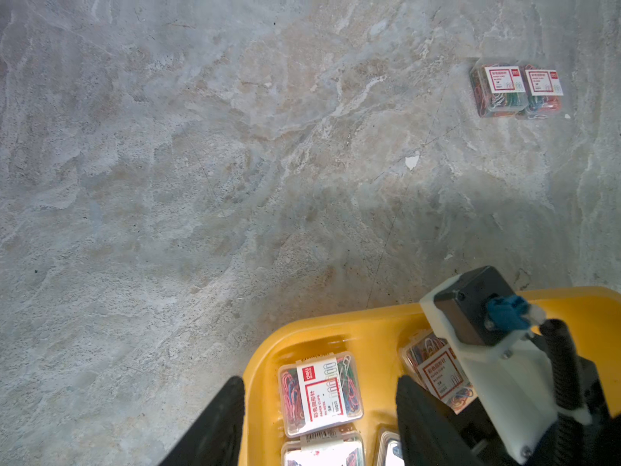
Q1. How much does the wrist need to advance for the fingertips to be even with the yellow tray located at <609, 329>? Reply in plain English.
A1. Ignoring sideways offset, the yellow tray located at <609, 329> is ahead of the fingertips along the gripper's axis by 0.119 m.

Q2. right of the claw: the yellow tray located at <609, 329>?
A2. yes

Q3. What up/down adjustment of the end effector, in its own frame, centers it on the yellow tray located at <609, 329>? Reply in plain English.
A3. The up/down offset of the yellow tray located at <609, 329> from the tool axis, in the gripper's frame, is 0.093 m down.

